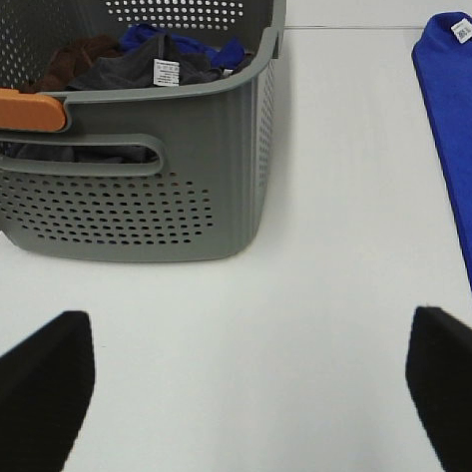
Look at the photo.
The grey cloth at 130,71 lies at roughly 51 centimetres from the camera.
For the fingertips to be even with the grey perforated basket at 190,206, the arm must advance 25 centimetres.
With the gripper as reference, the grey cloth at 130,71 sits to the left.
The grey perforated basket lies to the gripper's left.
